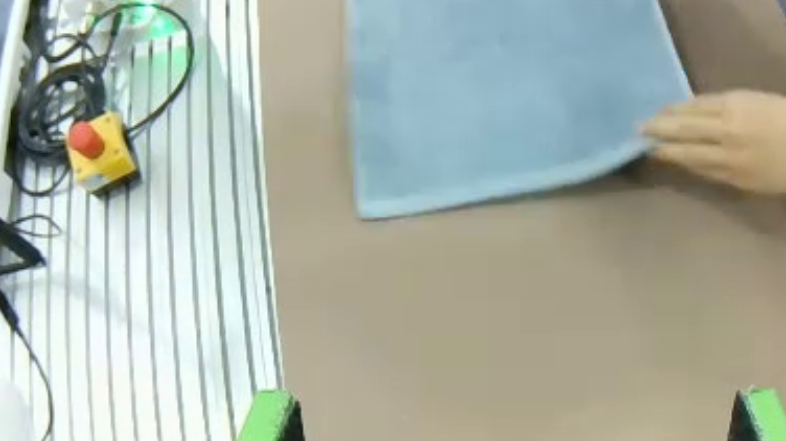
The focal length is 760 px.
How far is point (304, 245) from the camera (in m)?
0.714
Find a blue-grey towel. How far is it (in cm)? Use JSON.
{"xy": [513, 55], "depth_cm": 79.8}
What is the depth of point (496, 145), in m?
0.751
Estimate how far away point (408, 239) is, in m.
0.713
